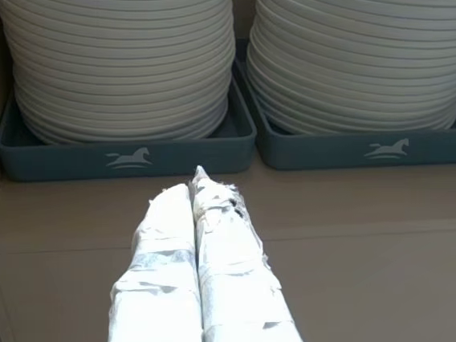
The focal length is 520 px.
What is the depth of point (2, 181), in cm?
51.8
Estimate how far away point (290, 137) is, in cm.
50.3
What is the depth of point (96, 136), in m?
0.501
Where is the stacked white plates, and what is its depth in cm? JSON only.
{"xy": [116, 31], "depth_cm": 43.8}
